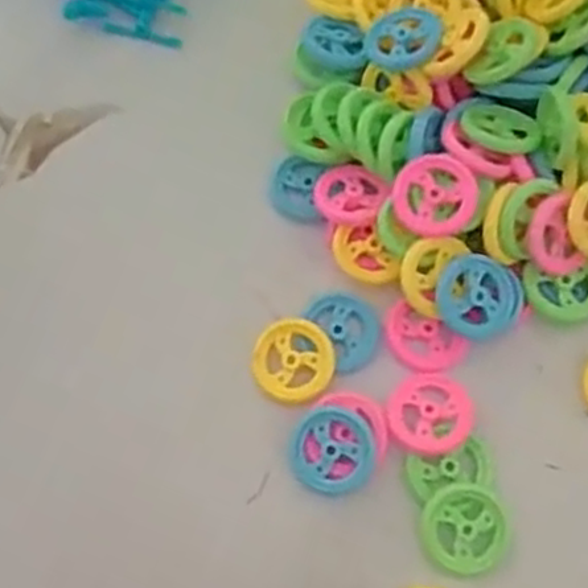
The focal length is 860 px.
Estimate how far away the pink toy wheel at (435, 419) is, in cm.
30.5
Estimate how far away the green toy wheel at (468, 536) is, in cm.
29.0
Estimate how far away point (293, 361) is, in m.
0.311
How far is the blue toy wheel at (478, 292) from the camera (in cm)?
31.0
